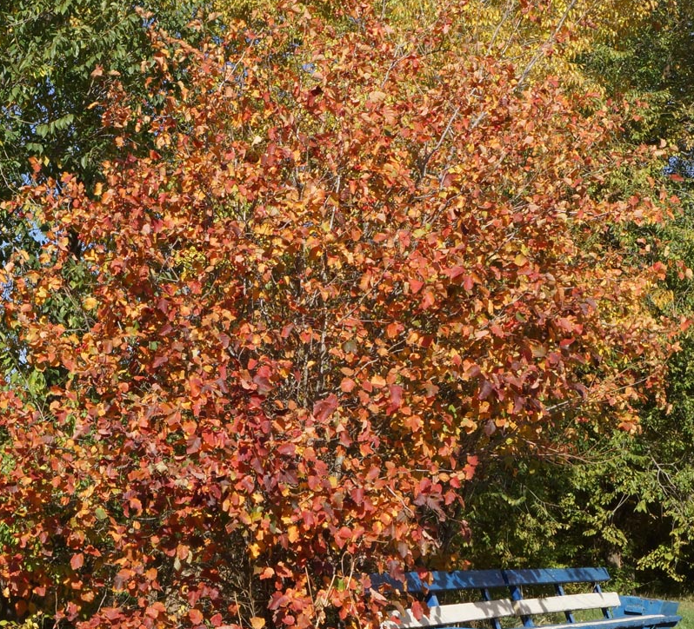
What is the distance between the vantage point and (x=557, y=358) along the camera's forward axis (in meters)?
6.00

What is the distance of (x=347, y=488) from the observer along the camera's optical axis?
5.48 m

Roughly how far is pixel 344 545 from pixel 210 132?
3.11 m

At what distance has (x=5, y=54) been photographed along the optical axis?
8863mm

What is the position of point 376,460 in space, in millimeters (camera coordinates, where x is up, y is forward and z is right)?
(-840, 6111, 167)

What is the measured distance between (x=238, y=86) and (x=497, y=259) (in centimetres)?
210

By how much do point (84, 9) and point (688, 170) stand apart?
10934 millimetres

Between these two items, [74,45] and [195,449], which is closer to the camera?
[195,449]

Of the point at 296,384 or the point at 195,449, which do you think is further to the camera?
the point at 296,384

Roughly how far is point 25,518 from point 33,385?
4.27ft

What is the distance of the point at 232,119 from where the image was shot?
23.8 feet

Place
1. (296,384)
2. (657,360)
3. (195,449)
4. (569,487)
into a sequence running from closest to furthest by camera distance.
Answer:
(195,449)
(296,384)
(657,360)
(569,487)

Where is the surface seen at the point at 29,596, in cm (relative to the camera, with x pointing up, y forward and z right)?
(-176, 673, -198)

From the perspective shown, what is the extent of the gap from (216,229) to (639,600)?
5.92 metres

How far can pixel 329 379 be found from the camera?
261 inches

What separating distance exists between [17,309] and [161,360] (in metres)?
1.69

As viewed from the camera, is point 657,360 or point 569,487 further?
point 569,487

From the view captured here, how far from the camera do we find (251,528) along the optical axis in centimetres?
548

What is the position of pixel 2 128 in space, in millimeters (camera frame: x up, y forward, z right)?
(1465, 8621, -2709)

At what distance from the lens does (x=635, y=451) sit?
579 inches

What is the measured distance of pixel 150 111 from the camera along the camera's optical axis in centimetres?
962

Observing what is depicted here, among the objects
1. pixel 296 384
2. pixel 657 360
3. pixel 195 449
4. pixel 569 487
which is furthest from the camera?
pixel 569 487

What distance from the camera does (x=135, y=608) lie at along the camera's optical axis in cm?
656
